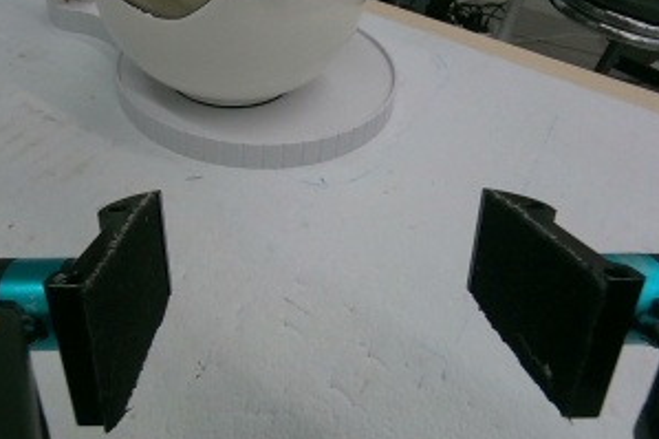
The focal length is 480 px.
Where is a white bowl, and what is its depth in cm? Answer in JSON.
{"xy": [234, 43], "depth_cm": 20.1}
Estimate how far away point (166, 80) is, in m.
0.231
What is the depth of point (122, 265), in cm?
8.7
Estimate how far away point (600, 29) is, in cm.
79.5
